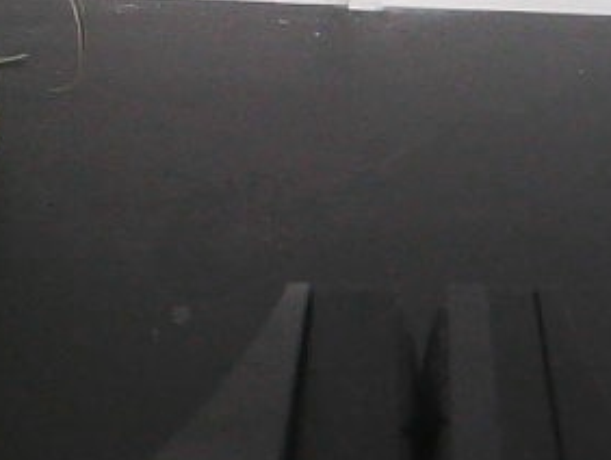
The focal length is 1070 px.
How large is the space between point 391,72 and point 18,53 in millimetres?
258

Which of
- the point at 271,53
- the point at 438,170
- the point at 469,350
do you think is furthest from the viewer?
the point at 271,53

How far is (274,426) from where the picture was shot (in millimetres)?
94

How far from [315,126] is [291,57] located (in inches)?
5.15

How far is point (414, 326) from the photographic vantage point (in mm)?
467

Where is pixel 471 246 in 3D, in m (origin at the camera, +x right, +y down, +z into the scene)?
(0.081, 0.009, 0.523)

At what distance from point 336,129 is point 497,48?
8.05 inches

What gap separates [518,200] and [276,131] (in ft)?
0.531

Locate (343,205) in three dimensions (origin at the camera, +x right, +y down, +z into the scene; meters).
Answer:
(0.020, -0.013, 0.564)

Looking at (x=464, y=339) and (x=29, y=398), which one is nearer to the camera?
(x=464, y=339)

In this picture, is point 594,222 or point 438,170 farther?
point 438,170

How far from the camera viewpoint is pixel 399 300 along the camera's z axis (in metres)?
0.481

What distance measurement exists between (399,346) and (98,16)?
77.4 cm

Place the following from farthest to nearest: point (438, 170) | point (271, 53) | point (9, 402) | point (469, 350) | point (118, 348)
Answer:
point (271, 53) → point (438, 170) → point (118, 348) → point (9, 402) → point (469, 350)

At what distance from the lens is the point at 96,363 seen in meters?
0.442

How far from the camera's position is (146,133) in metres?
0.644

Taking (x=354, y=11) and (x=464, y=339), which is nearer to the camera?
(x=464, y=339)

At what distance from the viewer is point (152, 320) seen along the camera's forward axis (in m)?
0.469

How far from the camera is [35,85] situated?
71.2 cm

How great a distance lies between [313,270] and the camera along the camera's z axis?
505 millimetres

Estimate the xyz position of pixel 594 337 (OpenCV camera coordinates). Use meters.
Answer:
(0.123, 0.046, 0.455)

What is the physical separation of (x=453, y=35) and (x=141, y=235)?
0.377m

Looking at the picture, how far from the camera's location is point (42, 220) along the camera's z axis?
547 mm
